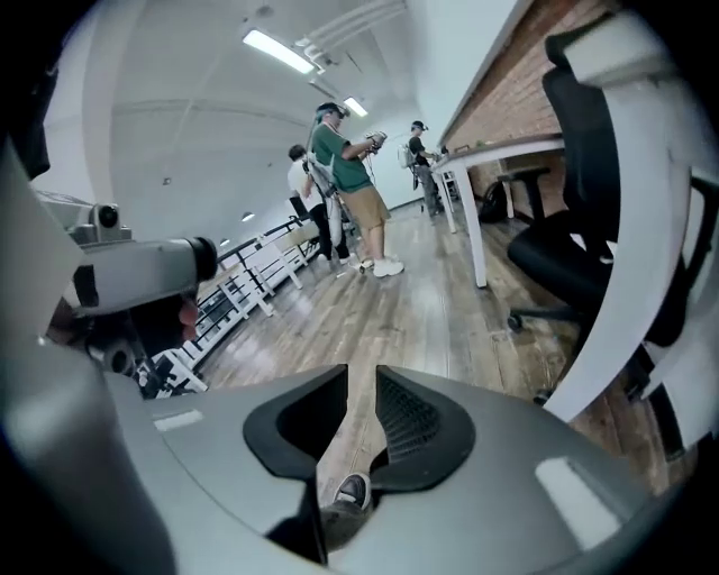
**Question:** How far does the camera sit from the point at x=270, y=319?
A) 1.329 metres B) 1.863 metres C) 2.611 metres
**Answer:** B) 1.863 metres

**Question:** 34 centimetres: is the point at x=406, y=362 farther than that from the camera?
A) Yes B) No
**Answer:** A) Yes

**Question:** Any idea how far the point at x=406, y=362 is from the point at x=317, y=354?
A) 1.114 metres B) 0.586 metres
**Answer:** B) 0.586 metres

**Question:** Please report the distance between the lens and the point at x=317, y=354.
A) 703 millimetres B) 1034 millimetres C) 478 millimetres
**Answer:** B) 1034 millimetres

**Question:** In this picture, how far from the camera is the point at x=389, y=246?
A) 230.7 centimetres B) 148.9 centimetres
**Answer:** A) 230.7 centimetres

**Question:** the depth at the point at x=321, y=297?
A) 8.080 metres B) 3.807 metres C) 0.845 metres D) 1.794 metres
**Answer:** D) 1.794 metres

